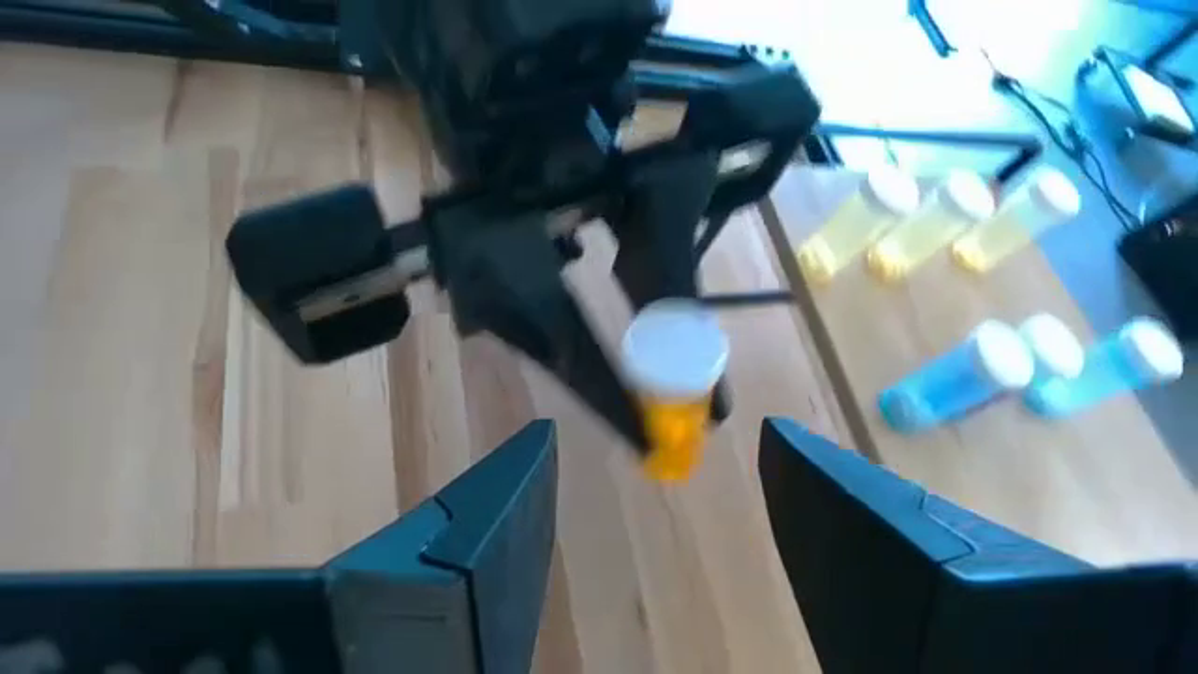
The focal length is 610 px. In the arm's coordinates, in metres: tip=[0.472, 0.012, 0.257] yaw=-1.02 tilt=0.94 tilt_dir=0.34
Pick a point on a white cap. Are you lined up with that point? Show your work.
White cap: at (1054, 345)
Where the gripper would land, going straight down: (498, 618)
Offset right in the image ≈ 0.196 m
Offset up in the image ≈ 0.085 m
Image right, in the arm's axes = (cos(yaw), sin(yaw)) = (cos(-1.02), sin(-1.02)) = (0.523, -0.852)
Image up, in the arm's axes = (-sin(yaw), cos(yaw)) = (0.852, 0.523)
Move = offset right · image right + offset up · image up = 0.196 · (0.523, -0.852) + 0.085 · (0.852, 0.523) = (0.175, -0.123) m
New position = tip + move = (0.472, 0.012) + (0.175, -0.123) = (0.647, -0.111) m
Length of the move = √(0.175² + (-0.123)²) = 0.214 m
Lined up (within 0.02 m)? 0.214 ≥ 0.02, so no
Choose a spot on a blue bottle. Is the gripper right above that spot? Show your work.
Blue bottle: at (970, 375)
Where the gripper would land, going straight down: (498, 618)
Offset right in the image ≈ 0.158 m
Offset up in the image ≈ 0.072 m
Image right, in the arm's axes = (cos(yaw), sin(yaw)) = (cos(-1.02), sin(-1.02)) = (0.523, -0.852)
Image up, in the arm's axes = (-sin(yaw), cos(yaw)) = (0.852, 0.523)
Move = offset right · image right + offset up · image up = 0.158 · (0.523, -0.852) + 0.072 · (0.852, 0.523) = (0.144, -0.097) m
New position = tip + move = (0.472, 0.012) + (0.144, -0.097) = (0.616, -0.085) m
Length of the move = √(0.144² + (-0.097)²) = 0.174 m
Lined up (within 0.02 m)? 0.174 ≥ 0.02, so no
